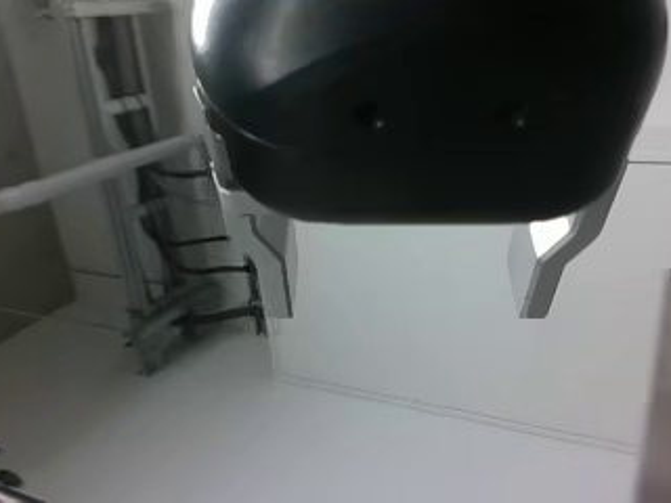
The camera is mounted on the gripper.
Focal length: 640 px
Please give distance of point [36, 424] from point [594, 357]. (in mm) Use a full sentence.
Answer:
Point [36, 424] and point [594, 357] sit about 1506 millimeters from each other.
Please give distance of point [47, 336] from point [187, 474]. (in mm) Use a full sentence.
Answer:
Point [47, 336] and point [187, 474] sit about 1061 millimeters from each other.
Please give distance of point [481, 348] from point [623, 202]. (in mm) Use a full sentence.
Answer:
Point [481, 348] and point [623, 202] sit about 493 millimeters from each other.
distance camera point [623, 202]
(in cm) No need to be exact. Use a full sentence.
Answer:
From the viewpoint of this photo, point [623, 202] is 126 centimeters away.
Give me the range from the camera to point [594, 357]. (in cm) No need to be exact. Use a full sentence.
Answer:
The estimated depth of point [594, 357] from the camera is 142 centimeters.
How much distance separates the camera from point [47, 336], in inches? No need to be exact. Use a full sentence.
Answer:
The z-distance from the camera to point [47, 336] is 92 inches.
